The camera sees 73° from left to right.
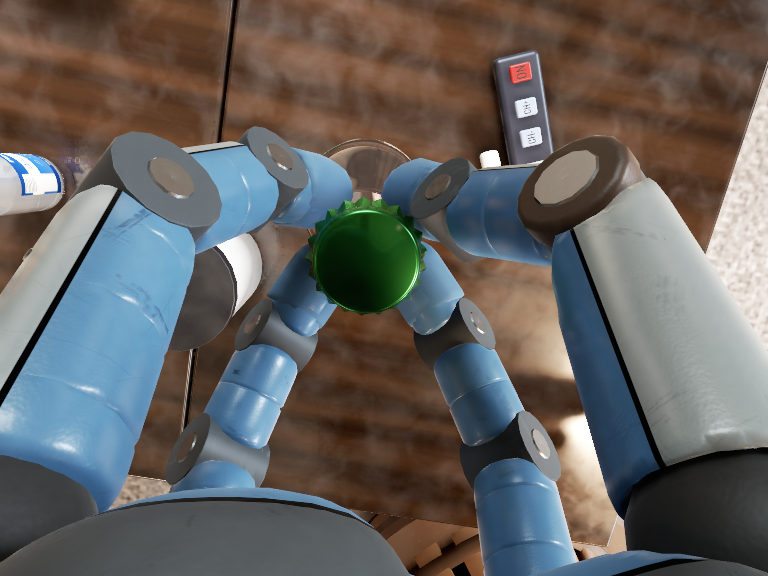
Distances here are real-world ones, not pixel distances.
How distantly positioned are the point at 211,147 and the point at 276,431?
51.4cm

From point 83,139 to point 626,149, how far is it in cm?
54.9

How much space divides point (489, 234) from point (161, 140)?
2.67 inches

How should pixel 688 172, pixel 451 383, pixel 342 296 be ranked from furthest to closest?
pixel 688 172 > pixel 451 383 > pixel 342 296

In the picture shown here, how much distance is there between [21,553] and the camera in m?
0.036

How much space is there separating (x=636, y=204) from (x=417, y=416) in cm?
52.6

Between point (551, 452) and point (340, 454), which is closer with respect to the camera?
point (551, 452)

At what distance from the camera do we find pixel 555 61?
50.3 cm

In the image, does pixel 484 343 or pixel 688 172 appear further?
pixel 688 172

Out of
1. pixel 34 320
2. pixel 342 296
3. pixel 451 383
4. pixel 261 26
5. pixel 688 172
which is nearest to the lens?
pixel 34 320

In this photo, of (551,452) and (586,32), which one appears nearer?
(551,452)

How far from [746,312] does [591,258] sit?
120.7 centimetres

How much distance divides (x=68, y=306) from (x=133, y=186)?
0.089 feet

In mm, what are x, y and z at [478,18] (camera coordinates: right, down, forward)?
(90, -256, 492)

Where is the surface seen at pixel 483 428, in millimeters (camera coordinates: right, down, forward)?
(29, 41, 151)

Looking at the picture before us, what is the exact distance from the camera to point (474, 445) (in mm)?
154

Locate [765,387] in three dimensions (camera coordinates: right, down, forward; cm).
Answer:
(4.2, 1.1, 5.7)

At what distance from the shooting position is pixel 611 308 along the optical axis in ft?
0.231

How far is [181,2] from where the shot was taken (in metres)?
0.481

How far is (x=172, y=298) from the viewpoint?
0.263ft

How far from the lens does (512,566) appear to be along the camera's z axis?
0.123 m

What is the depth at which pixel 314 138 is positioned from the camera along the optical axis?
1.681 feet

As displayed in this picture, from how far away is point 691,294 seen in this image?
0.067 metres
